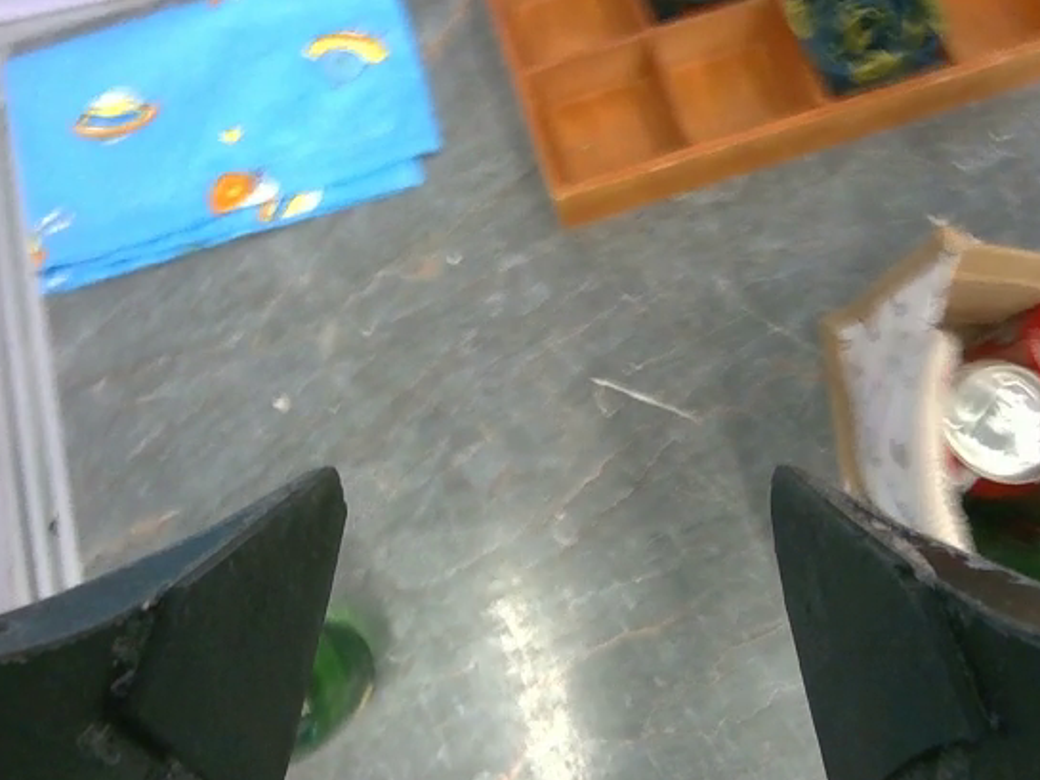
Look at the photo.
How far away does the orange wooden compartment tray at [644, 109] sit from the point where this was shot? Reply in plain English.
The estimated depth of the orange wooden compartment tray at [644, 109] from the camera is 49.7 centimetres.
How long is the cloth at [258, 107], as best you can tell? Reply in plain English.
The length of the cloth at [258, 107] is about 28.8 centimetres.
